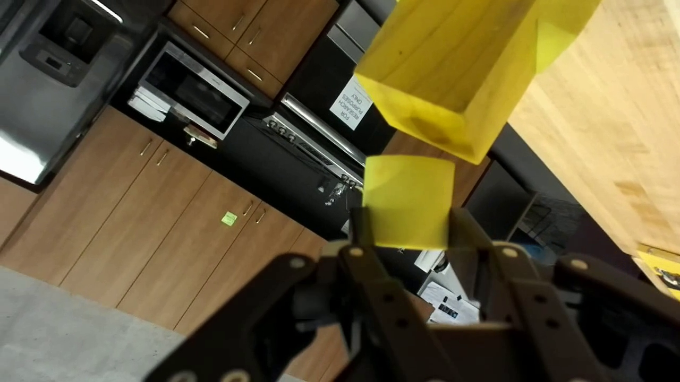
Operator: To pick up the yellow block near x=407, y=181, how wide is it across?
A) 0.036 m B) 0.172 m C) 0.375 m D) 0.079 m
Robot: A
